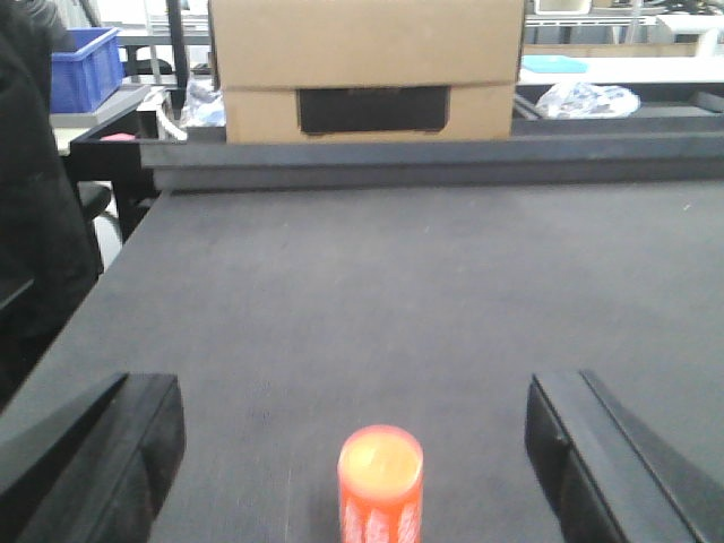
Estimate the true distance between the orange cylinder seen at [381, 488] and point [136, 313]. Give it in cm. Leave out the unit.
38.1

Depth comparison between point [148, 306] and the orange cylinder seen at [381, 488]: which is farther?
point [148, 306]

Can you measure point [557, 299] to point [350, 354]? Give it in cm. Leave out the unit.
24.1

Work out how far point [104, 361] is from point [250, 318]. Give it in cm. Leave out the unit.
13.9

